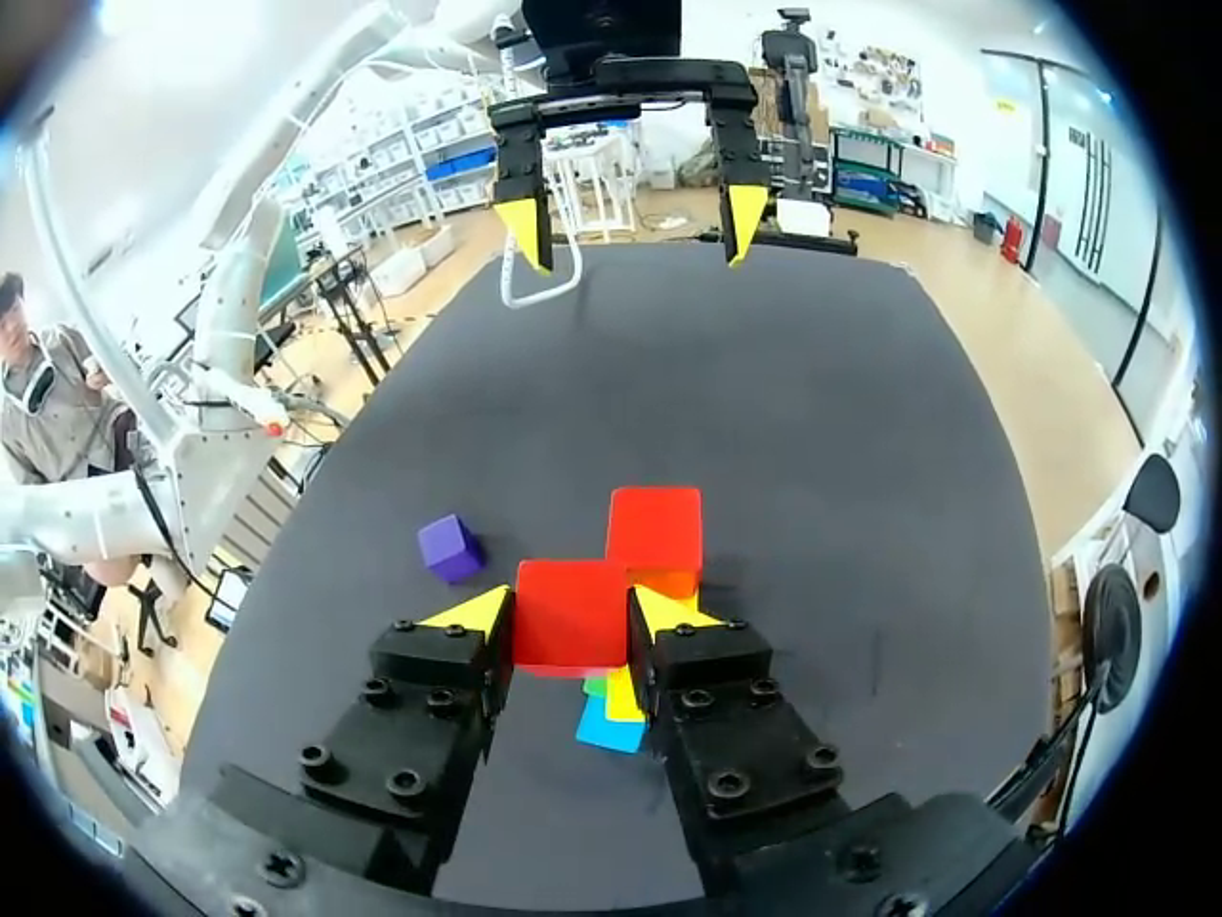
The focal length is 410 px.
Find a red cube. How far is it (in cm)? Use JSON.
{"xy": [655, 530], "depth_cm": 12.5}
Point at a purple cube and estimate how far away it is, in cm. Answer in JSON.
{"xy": [451, 553], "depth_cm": 23.6}
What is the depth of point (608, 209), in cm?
277.2
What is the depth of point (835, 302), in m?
0.381
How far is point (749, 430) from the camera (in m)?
0.291
